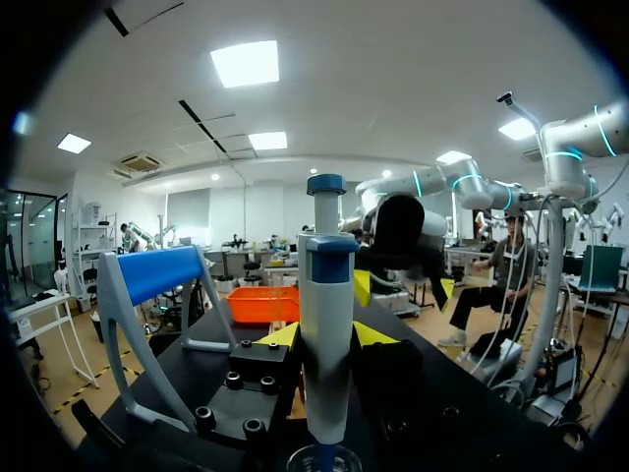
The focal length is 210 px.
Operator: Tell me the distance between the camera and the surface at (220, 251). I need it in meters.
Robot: 4.97
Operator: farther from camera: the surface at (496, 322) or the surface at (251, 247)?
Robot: surface at (251, 247)
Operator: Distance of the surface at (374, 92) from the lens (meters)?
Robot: 1.86
